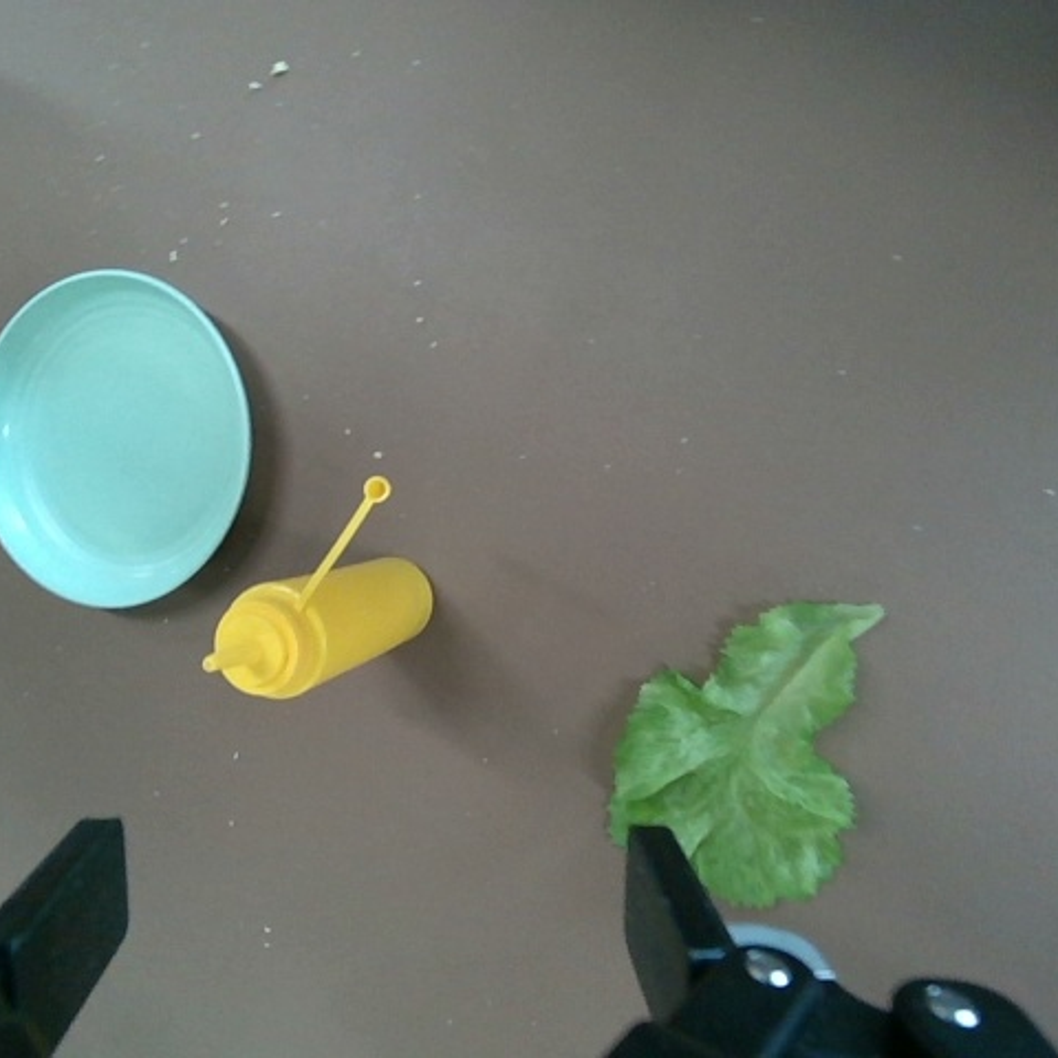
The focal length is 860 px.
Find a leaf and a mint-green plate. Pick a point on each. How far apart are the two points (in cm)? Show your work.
Leaf: at (721, 765), depth ≈ 41.6 cm
Mint-green plate: at (113, 430), depth ≈ 52.2 cm
Offset in the image plane ≈ 38.2 cm
Depth offset = 52.2 - 41.6 = 10.6 cm
Distance = sqrt(offset in the image plane^2 + depth offset^2) = sqrt(38.2^2 + 10.6^2) = 39.6 cm
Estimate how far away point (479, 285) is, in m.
0.453
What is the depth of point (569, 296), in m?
0.439
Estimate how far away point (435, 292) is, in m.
0.460
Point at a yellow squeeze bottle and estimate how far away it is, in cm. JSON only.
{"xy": [294, 633], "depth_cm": 32.9}
